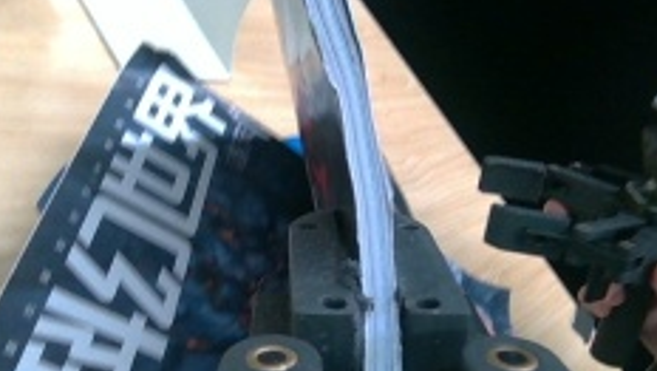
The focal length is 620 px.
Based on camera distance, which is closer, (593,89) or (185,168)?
(185,168)

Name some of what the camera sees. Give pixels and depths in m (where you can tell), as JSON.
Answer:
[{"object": "dark blue cover", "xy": [114, 298], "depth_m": 0.194}, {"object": "pages", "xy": [355, 143]}]

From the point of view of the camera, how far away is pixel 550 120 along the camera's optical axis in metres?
1.24

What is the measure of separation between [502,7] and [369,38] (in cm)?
75.8

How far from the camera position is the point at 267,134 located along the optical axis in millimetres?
309

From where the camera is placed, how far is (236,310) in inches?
8.86

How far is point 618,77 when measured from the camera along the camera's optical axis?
116.2 cm

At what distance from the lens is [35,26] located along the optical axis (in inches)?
12.59

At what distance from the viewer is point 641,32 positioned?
1.14 m

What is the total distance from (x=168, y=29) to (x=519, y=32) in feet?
3.35

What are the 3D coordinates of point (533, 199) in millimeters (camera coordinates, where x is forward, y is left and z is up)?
(420, -136, -10)

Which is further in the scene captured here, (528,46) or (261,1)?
(528,46)

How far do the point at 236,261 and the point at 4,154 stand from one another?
0.12 meters

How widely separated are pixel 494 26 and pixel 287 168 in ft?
3.65

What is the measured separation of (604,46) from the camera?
1174 mm

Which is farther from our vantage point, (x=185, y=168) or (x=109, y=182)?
(x=185, y=168)

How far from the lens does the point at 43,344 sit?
6.69 inches

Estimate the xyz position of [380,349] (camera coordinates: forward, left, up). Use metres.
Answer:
(0.078, -0.007, -0.021)
